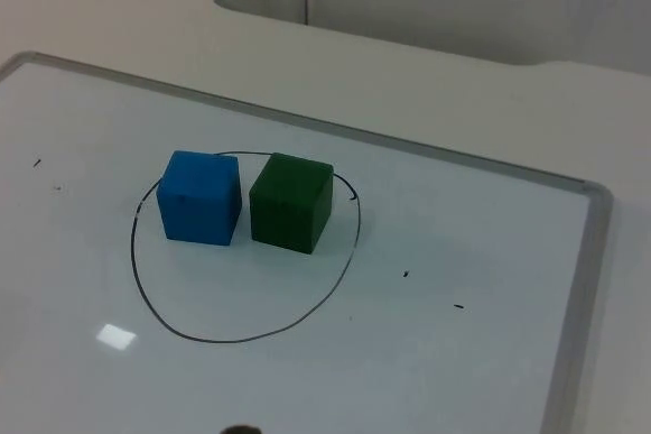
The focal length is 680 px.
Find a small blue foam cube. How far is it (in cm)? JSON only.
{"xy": [198, 187], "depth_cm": 49.0}
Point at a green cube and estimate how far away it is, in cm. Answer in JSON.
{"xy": [290, 193], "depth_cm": 48.5}
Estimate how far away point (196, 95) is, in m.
0.656
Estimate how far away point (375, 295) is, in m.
0.488
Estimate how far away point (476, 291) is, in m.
0.491
